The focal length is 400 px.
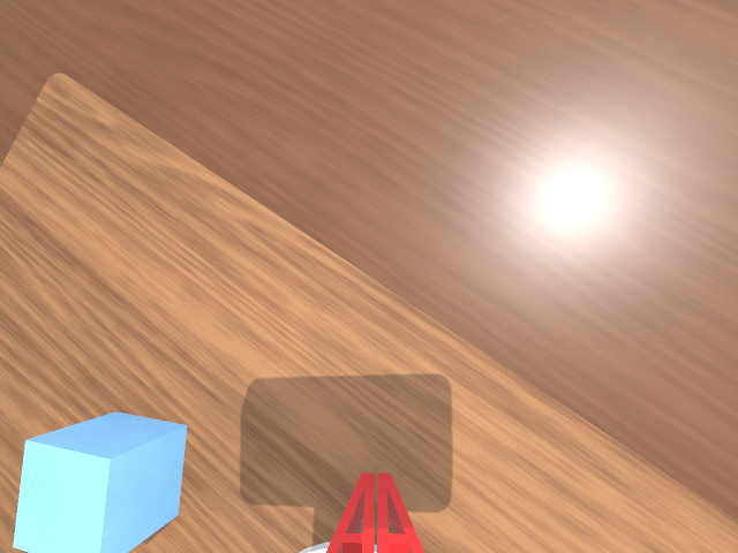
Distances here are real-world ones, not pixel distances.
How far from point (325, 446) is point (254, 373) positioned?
0.04m

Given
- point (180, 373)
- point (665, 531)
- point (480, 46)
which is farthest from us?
point (180, 373)

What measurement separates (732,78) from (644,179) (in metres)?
0.04

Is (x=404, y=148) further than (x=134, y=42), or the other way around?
(x=134, y=42)

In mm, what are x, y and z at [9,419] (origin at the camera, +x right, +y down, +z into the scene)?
(-172, 69, 190)

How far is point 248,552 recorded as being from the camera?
15.7 centimetres

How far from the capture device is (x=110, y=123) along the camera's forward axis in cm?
18.6

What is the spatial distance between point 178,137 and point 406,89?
104 mm

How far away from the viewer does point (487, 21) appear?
5.82 inches

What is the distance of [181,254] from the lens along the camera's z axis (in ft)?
0.57

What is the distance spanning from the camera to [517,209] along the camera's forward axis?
0.464ft

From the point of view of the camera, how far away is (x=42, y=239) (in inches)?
7.57

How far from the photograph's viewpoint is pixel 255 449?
159 millimetres

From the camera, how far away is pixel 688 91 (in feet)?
0.43

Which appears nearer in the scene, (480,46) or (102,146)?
(480,46)

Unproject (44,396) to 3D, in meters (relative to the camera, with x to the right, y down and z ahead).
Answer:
(-0.152, 0.056, 0.186)

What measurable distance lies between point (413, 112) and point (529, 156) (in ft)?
0.15

